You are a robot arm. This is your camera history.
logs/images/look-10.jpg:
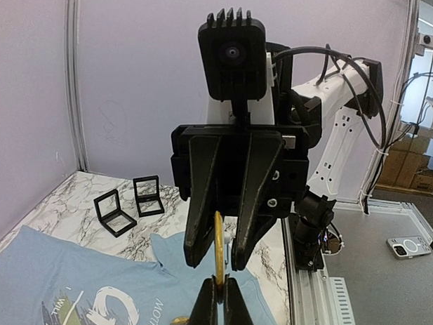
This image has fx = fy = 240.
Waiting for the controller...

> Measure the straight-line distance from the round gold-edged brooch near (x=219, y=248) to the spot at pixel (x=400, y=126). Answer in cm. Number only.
74.0
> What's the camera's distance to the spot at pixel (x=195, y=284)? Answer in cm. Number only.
41.6
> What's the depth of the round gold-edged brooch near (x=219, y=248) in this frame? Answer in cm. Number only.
9.9
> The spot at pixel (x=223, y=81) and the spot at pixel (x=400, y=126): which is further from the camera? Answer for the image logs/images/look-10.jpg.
spot at pixel (x=400, y=126)
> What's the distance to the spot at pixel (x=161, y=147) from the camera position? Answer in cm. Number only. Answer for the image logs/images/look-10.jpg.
74.1
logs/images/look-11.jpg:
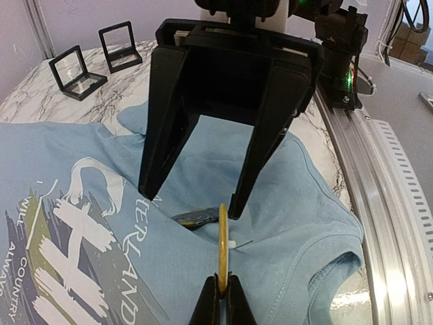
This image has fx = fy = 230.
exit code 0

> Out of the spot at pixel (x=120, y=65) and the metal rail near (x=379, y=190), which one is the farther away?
spot at pixel (x=120, y=65)
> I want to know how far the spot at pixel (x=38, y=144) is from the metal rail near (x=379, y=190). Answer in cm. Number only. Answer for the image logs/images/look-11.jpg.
48.0
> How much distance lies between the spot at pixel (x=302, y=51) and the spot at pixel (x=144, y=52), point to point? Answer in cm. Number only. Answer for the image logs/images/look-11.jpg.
43.9
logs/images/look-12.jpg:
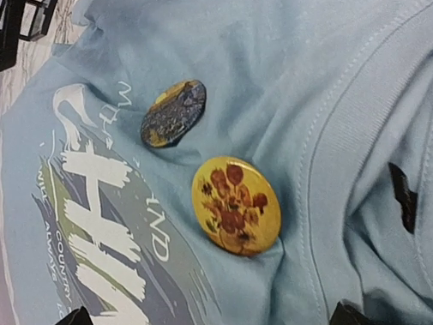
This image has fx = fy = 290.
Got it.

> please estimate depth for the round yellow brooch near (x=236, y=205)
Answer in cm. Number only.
11.2
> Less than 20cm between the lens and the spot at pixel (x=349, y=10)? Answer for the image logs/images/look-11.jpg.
Nope
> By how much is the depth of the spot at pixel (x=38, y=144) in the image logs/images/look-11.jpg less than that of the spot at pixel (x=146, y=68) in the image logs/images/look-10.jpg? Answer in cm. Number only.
36.6
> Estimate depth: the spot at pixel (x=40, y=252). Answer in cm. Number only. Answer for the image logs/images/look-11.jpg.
17.9
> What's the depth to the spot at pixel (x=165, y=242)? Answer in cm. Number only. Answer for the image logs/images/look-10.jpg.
49.8
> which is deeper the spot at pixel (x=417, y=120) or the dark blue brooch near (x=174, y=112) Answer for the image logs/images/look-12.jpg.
dark blue brooch near (x=174, y=112)
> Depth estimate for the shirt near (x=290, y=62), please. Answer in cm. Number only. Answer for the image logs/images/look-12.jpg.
11.6
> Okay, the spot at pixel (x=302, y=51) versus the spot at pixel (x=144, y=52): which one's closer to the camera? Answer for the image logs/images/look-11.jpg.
spot at pixel (x=302, y=51)
